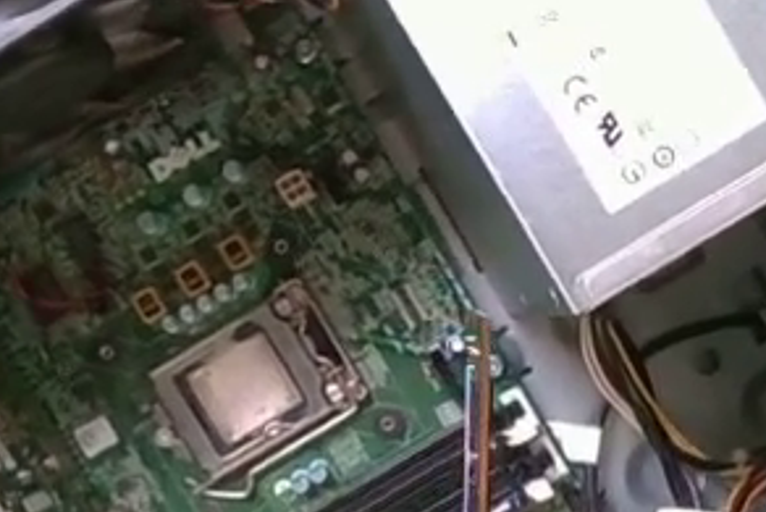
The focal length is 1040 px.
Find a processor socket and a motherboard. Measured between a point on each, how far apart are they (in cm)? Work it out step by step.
Processor socket: at (271, 382), depth ≈ 37.5 cm
Motherboard: at (119, 403), depth ≈ 38.1 cm
Difference in the image plane ≈ 5.7 cm
Depth difference = 38.1 - 37.5 = 0.6 cm
Distance = √(difference in the image plane² + depth difference²) = √(5.7² + 0.6²) = 5.7 cm
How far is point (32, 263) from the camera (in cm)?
37.8
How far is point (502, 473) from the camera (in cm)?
36.4
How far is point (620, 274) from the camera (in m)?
0.235
